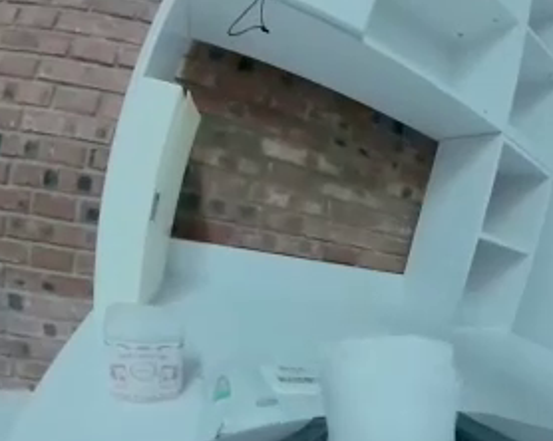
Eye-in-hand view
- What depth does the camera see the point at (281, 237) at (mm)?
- About 789 mm
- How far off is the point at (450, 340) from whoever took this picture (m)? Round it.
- About 0.53 m
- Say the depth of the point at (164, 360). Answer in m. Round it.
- About 0.25 m
